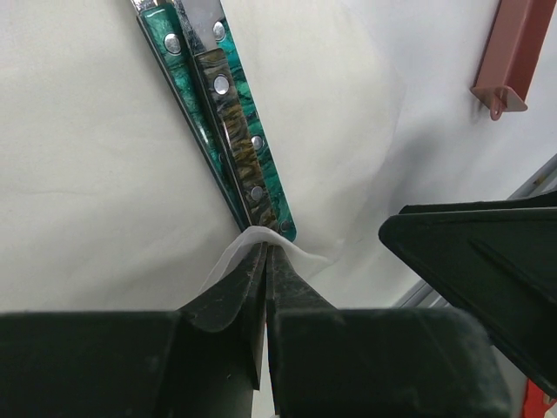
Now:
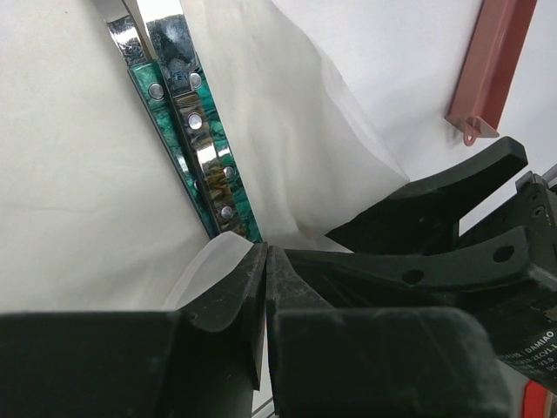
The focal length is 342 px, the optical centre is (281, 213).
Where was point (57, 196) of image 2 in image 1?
[60, 176]
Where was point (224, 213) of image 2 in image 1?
[254, 195]
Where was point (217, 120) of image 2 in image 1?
[243, 80]
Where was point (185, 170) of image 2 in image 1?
[208, 141]
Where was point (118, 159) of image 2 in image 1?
[130, 130]
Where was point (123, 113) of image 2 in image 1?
[133, 73]
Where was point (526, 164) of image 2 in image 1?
moved
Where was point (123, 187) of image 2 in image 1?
[137, 164]
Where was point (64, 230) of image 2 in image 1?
[71, 217]
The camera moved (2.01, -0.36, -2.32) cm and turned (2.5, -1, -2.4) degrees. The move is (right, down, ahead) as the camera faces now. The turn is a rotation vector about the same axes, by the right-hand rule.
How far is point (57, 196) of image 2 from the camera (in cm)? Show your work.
Match in image 1: (60, 176)
Lens distortion: small
Corrected for the turn = (60, 176) rotated by (-2.5, 1, 2.4) degrees = (71, 182)
Shift in x = 71 − 57 = 14 px
Pixels from centre = 71 − 281 = -210 px
Depth = (focal length × move right − pixels from centre × move ahead) / shift = (342 × 2.01 − (-210) × (-2.32)) / 14 = (687.42 − 487.2) / 14 = 200.22 / 14 = 14.3 cm
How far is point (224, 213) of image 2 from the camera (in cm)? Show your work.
Match in image 1: (254, 195)
Lens distortion: small
Corrected for the turn = (254, 195) rotated by (-2.5, 1, 2.4) degrees = (260, 209)
Shift in x = 260 − 224 = 36 px
Pixels from centre = 260 − 281 = -21 px
Depth = (focal length × move right − pixels from centre × move ahead) / shift = (342 × 2.01 − (-21) × (-2.32)) / 36 = (687.42 − 48.72) / 36 = 638.7 / 36 = 17.7 cm
